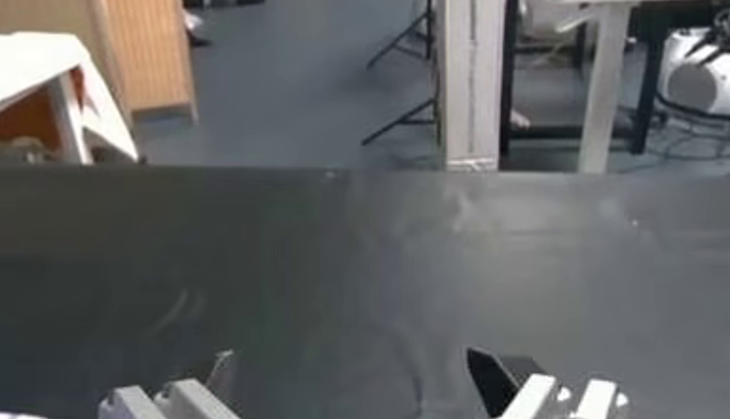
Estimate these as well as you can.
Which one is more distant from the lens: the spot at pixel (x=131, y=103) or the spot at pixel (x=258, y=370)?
spot at pixel (x=131, y=103)

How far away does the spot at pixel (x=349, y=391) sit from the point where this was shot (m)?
0.39

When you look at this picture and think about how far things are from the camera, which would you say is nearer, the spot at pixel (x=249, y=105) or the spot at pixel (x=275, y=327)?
spot at pixel (x=275, y=327)

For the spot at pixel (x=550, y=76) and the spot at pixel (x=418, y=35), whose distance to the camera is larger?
spot at pixel (x=418, y=35)

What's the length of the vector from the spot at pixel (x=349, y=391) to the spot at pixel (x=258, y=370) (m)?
0.06

